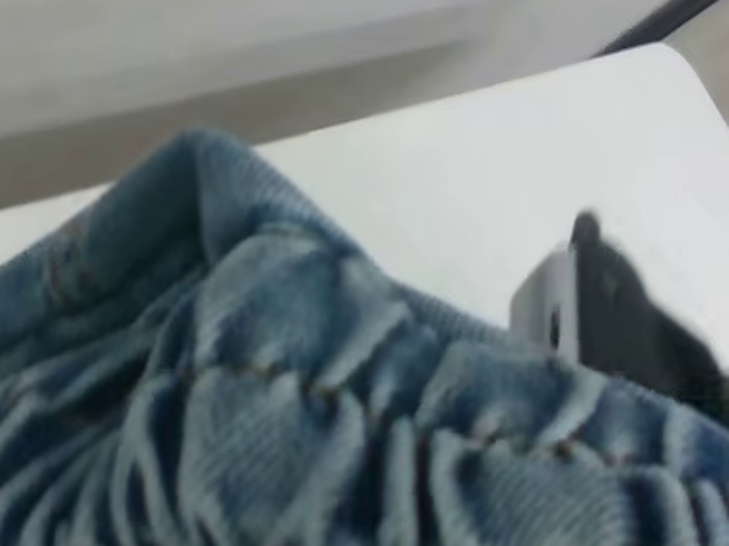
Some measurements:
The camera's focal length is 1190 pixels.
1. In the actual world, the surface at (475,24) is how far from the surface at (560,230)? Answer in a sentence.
A string stretched from the surface at (475,24) to the surface at (560,230) would measure 16.2 cm.
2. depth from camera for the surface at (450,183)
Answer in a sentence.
Looking through the camera, the surface at (450,183) is about 60.6 cm away.
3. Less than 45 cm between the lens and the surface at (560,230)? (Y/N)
N
